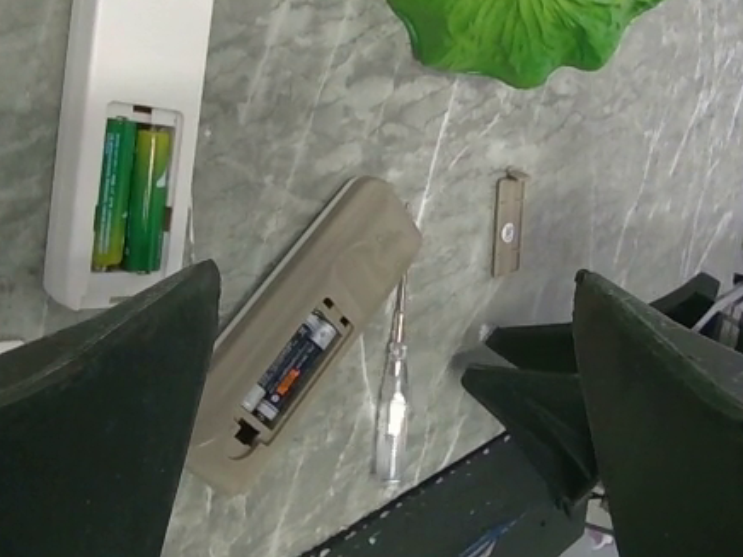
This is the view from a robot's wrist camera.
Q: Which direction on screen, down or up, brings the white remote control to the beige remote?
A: Down
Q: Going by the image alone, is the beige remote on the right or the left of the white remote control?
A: Right
